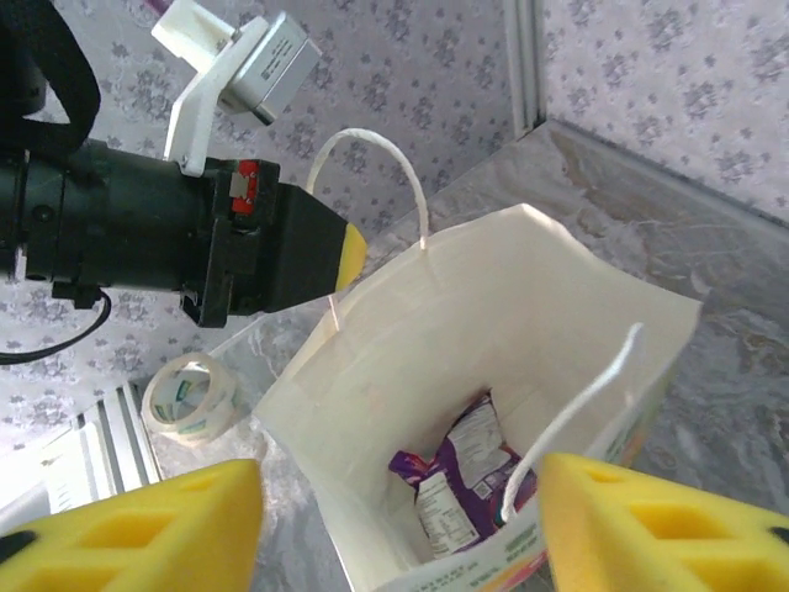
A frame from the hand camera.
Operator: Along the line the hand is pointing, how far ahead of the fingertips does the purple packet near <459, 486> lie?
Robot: 23.4 cm
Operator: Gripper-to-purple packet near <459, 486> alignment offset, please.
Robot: right: 5.4 cm, down: 25.2 cm
